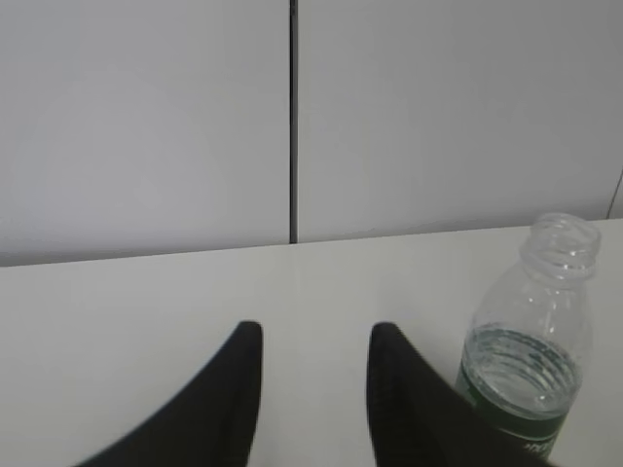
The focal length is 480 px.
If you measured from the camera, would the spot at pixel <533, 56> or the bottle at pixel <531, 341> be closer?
bottle at pixel <531, 341>
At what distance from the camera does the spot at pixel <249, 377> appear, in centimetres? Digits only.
9.4
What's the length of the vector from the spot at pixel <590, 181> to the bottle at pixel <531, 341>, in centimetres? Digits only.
41.6
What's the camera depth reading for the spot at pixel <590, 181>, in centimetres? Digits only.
57.4
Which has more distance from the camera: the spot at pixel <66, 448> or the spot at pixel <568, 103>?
spot at pixel <568, 103>
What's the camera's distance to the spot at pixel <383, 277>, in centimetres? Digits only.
46.9
